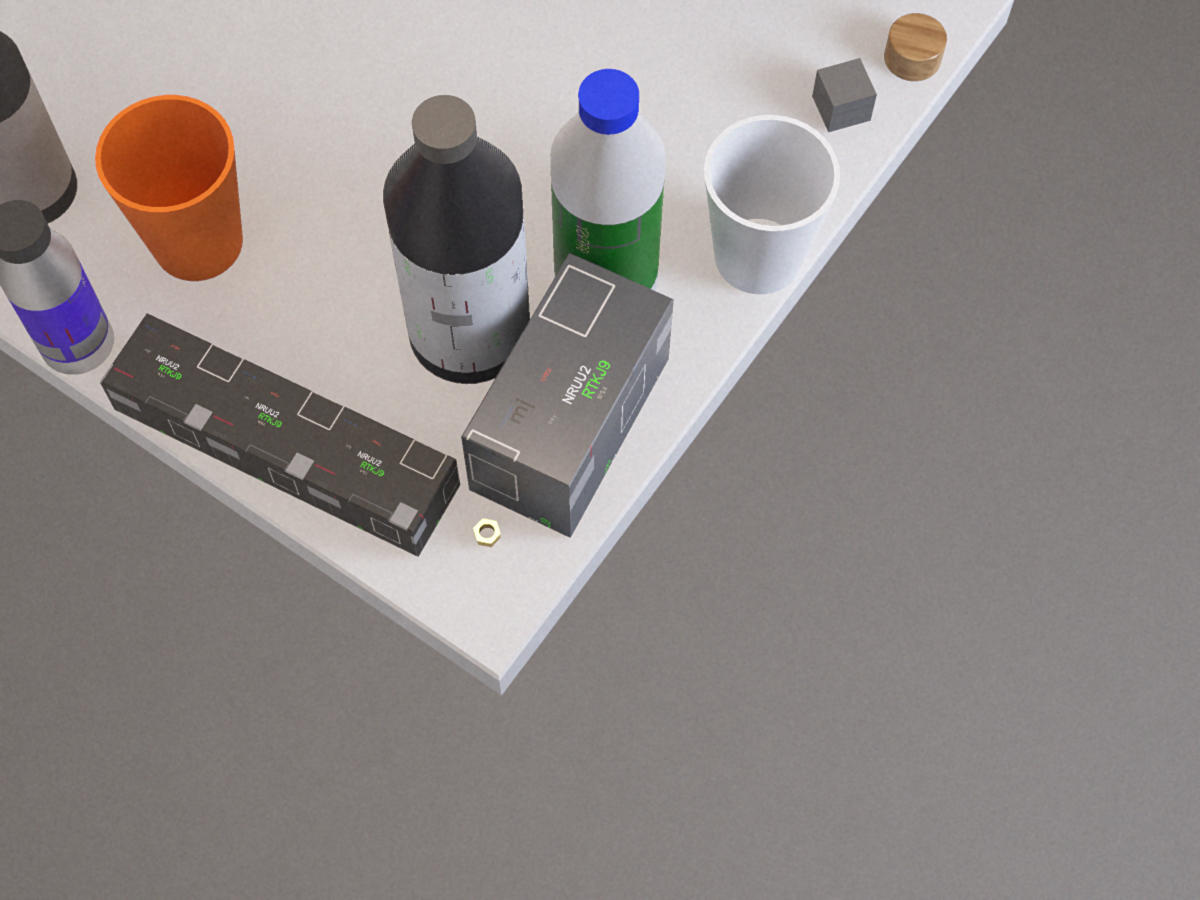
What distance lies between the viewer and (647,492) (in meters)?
1.052

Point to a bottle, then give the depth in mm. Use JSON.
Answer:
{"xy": [609, 181], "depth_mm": 953}

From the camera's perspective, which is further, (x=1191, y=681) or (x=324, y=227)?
(x=1191, y=681)

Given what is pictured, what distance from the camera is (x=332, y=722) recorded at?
5.762 ft

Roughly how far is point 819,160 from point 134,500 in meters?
1.015

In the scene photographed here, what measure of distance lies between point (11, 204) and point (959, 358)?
116.0 centimetres

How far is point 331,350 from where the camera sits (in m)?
1.071

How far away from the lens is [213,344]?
103.2cm

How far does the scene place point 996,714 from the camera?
1.762m

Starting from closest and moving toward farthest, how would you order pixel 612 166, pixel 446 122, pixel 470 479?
pixel 446 122
pixel 612 166
pixel 470 479

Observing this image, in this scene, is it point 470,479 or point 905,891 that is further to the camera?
point 905,891

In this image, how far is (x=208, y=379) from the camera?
1.023 meters

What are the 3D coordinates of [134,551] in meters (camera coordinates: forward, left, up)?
(1.824, 0.448, -0.098)

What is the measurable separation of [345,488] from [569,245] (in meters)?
0.176

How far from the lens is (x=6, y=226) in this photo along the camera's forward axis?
3.137ft

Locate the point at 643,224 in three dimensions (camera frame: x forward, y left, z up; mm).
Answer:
(993, -23, 118)

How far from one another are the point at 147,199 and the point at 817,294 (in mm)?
991

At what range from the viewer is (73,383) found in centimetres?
106.2
